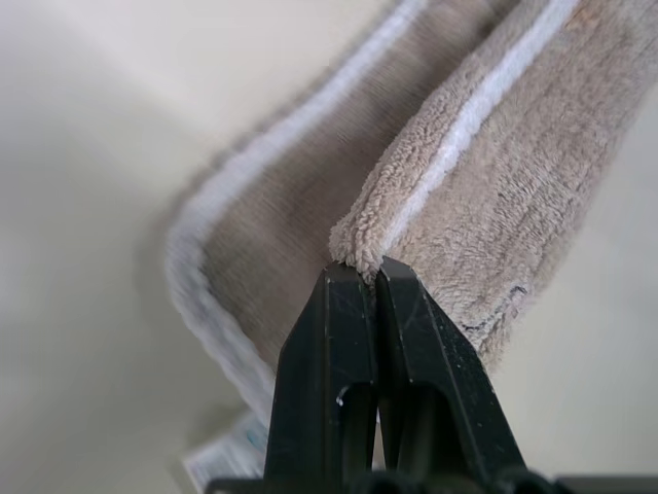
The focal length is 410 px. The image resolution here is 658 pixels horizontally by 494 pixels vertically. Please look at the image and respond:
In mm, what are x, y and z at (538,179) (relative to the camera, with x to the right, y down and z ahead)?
(64, -21, 124)

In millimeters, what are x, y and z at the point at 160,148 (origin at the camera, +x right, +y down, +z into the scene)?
(-52, -32, 126)

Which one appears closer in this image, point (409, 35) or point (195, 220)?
point (195, 220)

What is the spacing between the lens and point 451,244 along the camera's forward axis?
113 millimetres

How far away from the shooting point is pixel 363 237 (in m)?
0.088

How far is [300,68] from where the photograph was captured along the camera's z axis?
5.70 inches

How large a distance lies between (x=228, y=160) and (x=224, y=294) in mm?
44

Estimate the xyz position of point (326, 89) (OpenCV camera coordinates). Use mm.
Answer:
(-1, -57, 144)

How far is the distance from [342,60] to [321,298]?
110 mm

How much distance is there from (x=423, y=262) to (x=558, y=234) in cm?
5.0

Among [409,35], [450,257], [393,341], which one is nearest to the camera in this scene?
[393,341]

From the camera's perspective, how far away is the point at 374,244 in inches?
3.45

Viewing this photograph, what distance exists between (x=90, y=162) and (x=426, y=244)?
0.335ft

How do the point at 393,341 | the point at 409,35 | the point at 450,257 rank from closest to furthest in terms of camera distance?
the point at 393,341 → the point at 450,257 → the point at 409,35

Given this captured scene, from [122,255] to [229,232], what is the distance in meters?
0.031

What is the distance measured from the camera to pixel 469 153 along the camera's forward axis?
0.118 m

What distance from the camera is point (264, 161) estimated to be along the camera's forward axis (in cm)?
13.1

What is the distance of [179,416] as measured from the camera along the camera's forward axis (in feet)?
0.361

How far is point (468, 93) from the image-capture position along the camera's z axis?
0.110 meters

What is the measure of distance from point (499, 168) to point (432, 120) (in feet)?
0.100

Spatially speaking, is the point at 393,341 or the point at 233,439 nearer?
the point at 393,341

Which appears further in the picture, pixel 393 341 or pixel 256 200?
pixel 256 200

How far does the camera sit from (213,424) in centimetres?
11.1
